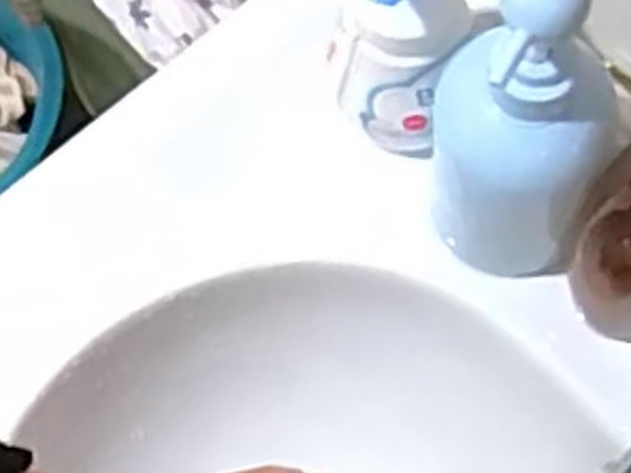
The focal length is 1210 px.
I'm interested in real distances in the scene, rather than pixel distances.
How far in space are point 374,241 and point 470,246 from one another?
0.054m

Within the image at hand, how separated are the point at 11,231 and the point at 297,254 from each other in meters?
0.136

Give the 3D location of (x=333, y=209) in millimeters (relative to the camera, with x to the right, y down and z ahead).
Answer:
(9, -13, 600)

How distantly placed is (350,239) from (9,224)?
0.163 metres

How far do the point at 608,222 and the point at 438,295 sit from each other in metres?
0.118

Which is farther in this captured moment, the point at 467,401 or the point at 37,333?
the point at 467,401

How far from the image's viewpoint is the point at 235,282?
0.596 metres

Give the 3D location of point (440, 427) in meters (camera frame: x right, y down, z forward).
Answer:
(0.067, 0.103, 0.646)

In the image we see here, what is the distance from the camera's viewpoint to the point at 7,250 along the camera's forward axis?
58.0 centimetres

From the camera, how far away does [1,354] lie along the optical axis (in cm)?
57.1

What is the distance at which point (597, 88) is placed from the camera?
47.1 cm

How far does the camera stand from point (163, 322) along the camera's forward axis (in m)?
0.601

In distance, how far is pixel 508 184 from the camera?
0.505 meters

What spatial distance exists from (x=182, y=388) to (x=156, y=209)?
0.100 meters

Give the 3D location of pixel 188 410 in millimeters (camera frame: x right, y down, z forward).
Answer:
(-67, 92, 641)

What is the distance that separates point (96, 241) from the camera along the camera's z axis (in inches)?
23.19

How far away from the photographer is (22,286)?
580 mm

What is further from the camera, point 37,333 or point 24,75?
point 24,75

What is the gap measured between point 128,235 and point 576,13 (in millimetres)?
265

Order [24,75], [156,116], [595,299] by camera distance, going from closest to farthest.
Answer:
1. [595,299]
2. [156,116]
3. [24,75]

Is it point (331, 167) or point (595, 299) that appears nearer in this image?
point (595, 299)

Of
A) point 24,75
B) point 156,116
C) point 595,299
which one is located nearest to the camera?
point 595,299

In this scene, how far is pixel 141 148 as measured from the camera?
23.57 inches
